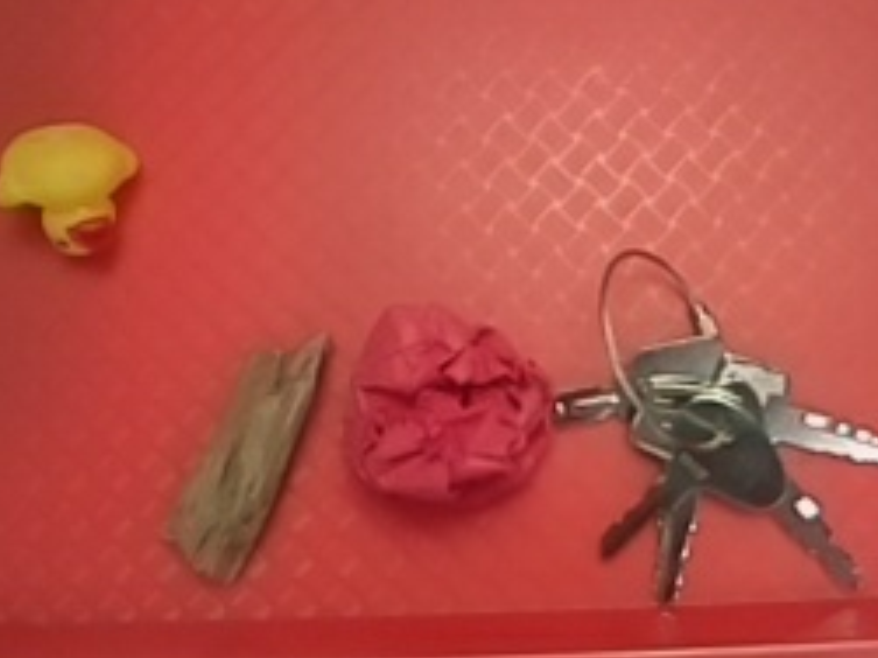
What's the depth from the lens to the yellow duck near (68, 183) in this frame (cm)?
27.9 cm

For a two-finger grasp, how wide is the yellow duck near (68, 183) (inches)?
1.2 in

